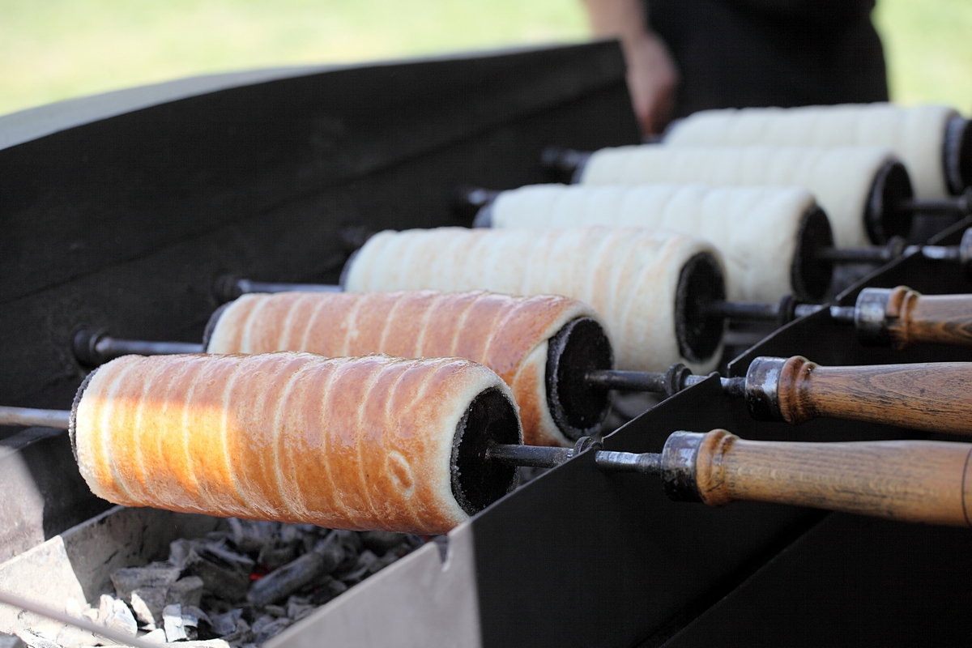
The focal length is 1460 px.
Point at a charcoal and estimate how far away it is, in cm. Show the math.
Position in the image: (297, 573)
Endpoints: (249, 602), (341, 547)
Apparent size = √((341 − 249)² + (602 − 547)²) = 107 px
True size ≈ 6.4 cm
Distance from the camera = focal length × true size / apparent size = 1460 × 6.4 / 107 = 87.3 cm
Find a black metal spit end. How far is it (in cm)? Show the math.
Position in the image: (117, 347)
Endpoints: (73, 347), (202, 349)
Apparent size = √((202 − 73)² + (349 − 347)²) = 129 px
True size ≈ 8.4 cm
Distance from the camera = focal length × true size / apparent size = 1460 × 8.4 / 129 = 95.1 cm
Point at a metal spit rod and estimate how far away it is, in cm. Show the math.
Position in the image: (565, 454)
Endpoints: (486, 452), (661, 462)
Apparent size = √((661 − 486)² + (462 − 452)²) = 175 px
True size ≈ 8.8 cm
Distance from the camera = focal length × true size / apparent size = 1460 × 8.8 / 175 = 73.4 cm
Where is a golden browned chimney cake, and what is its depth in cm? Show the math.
Position in the image: (296, 438)
Endpoints: (71, 430), (518, 442)
Apparent size = √((518 − 71)² + (442 − 430)²) = 447 px
True size ≈ 23.5 cm
Distance from the camera = focal length × true size / apparent size = 1460 × 23.5 / 447 = 76.8 cm
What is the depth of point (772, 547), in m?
0.83
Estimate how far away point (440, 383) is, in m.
0.74
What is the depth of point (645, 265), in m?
0.95
